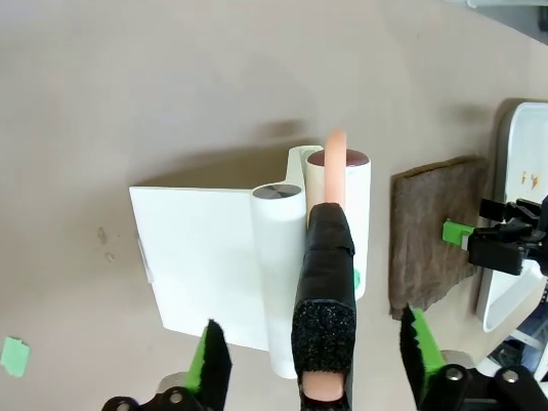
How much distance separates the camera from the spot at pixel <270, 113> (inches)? It's about 9.9 in away.
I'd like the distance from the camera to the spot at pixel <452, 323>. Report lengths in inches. 19.0 in or so.
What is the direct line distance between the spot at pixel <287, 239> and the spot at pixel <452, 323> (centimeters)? It comes to 43.4 cm.
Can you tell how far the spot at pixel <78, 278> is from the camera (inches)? 8.2 in or so.
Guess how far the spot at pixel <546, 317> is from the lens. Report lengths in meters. 1.885 m or so.
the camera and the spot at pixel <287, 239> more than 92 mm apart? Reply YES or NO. YES
